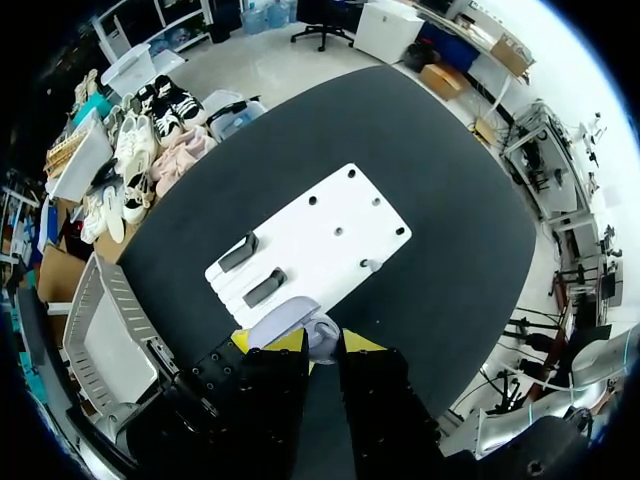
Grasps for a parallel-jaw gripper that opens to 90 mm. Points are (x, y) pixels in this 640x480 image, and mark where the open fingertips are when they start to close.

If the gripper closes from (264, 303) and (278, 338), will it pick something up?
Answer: No

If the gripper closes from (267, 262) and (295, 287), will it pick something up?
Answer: Yes

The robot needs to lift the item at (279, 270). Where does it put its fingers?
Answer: [[258, 276], [276, 300]]

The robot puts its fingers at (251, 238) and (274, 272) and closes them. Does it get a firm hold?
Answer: No

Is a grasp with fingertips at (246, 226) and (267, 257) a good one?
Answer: Yes

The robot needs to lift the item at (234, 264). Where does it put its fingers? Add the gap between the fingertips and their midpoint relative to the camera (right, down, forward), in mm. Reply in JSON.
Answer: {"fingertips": [[233, 243], [251, 265]], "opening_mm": 43, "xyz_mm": [-118, 5, 288]}

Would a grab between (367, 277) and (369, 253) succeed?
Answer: Yes

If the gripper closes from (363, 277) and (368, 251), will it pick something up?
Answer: Yes

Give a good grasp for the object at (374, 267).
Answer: [[369, 277], [372, 253]]

